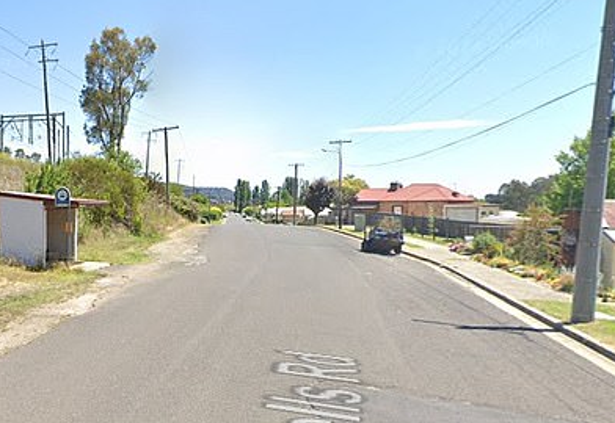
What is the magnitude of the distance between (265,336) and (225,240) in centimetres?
2519

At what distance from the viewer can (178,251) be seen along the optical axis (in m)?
24.9

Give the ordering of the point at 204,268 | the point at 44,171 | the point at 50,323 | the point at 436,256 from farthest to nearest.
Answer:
the point at 436,256
the point at 44,171
the point at 204,268
the point at 50,323

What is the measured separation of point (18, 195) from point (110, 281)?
4.30m

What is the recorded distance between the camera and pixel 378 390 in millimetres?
5838

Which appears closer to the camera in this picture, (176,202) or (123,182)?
(123,182)

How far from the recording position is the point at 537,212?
74.7 feet

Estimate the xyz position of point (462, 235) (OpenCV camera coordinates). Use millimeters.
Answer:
(10851, 1754, 35685)

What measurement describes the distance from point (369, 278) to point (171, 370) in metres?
11.3

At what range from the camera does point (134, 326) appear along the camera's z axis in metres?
8.64

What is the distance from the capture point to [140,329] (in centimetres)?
841

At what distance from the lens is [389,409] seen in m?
5.26

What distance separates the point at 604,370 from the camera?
714 centimetres

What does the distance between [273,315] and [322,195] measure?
224ft

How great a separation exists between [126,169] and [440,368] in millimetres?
27820

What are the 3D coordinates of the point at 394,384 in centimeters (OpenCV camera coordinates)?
(105, 211, 608)

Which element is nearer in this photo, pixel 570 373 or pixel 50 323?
pixel 570 373

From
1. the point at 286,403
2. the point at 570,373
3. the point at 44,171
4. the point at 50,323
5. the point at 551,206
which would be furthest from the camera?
the point at 551,206

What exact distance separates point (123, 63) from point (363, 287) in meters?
37.6

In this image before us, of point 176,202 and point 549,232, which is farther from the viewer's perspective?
point 176,202

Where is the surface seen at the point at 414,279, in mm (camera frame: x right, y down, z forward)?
(3636, 2333, 17147)

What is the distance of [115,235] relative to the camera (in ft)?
88.1

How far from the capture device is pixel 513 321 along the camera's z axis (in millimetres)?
10559
